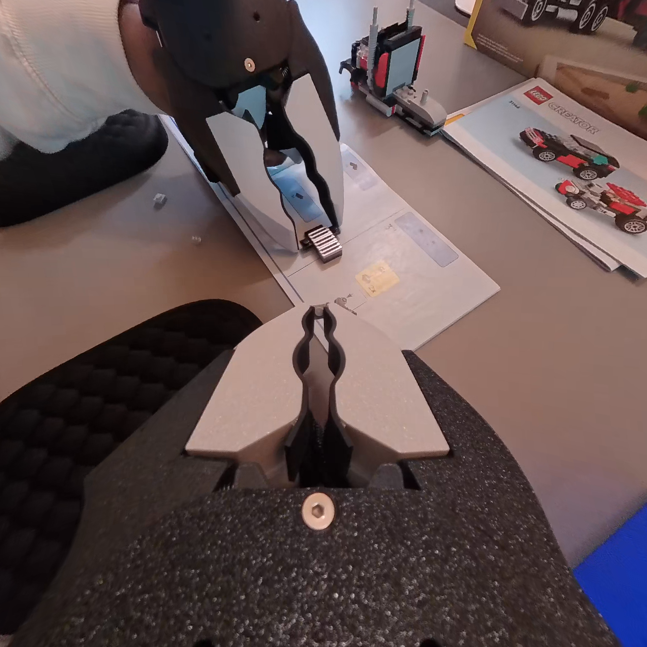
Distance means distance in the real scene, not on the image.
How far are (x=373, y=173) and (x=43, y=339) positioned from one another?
0.945ft

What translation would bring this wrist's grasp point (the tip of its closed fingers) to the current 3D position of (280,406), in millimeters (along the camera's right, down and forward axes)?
(-10, 31, -70)

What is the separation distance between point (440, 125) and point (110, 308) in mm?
319

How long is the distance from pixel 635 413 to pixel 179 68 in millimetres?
314

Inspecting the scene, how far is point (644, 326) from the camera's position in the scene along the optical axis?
0.174 metres

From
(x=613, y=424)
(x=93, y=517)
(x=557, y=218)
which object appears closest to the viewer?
(x=93, y=517)

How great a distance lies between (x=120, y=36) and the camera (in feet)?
0.523

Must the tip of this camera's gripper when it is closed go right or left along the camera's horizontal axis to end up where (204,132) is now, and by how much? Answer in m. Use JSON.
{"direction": "left", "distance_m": 0.066}

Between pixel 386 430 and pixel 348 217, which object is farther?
pixel 348 217

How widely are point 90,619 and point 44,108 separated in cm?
28.8

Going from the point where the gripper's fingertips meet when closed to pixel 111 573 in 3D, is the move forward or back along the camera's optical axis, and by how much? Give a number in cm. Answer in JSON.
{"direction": "back", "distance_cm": 10.2}

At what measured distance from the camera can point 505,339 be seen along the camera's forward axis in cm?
17.6

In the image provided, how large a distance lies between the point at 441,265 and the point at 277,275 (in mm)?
122

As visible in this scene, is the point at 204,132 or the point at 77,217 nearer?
the point at 204,132

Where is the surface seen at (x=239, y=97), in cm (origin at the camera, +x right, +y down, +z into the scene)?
(-5.3, -14.1, 17.0)

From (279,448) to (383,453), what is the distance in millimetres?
26

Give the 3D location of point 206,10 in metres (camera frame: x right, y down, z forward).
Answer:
(-0.059, -0.158, 0.138)

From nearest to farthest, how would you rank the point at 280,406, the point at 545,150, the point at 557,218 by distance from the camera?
the point at 280,406, the point at 557,218, the point at 545,150

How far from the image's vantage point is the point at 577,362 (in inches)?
6.60

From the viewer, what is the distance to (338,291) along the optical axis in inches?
7.74

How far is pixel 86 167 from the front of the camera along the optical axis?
23.7 cm

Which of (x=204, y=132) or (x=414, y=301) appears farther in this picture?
(x=414, y=301)

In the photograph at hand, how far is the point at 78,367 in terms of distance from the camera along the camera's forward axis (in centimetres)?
16.4

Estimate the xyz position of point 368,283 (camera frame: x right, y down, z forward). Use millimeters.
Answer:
(33, -29, 198)

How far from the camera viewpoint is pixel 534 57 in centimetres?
26.6

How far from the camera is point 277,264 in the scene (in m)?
0.209

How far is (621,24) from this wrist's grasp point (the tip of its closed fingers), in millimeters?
333
